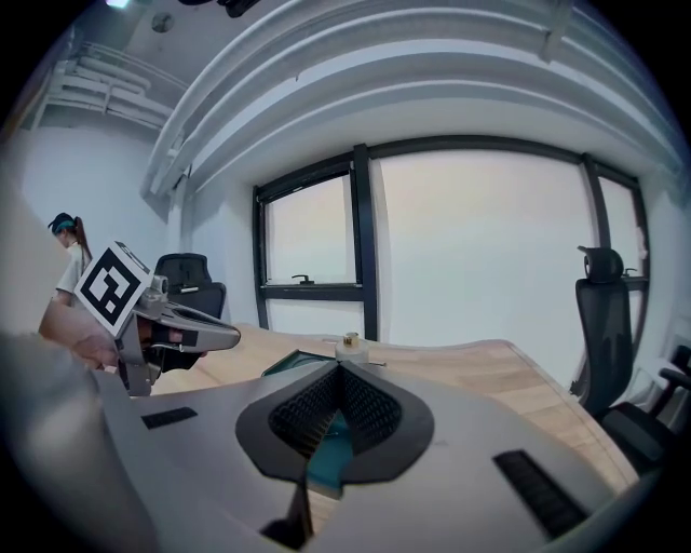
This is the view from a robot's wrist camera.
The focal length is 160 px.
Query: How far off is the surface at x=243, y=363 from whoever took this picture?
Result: 45.6 centimetres.
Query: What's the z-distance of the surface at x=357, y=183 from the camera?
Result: 84.6 centimetres.
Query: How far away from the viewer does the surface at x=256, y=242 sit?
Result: 117.0 centimetres.
